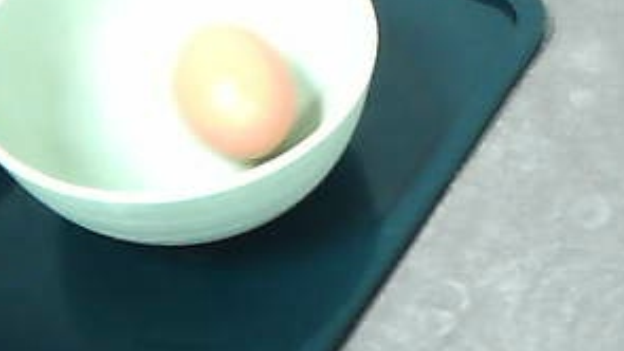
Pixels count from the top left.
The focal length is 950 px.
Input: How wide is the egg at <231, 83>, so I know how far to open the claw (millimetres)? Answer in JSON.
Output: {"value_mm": 44}
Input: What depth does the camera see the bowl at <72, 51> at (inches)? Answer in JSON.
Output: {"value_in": 13.5}
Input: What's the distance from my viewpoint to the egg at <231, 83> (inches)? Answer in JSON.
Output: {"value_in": 12.9}
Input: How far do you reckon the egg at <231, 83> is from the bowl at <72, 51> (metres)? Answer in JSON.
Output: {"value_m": 0.063}
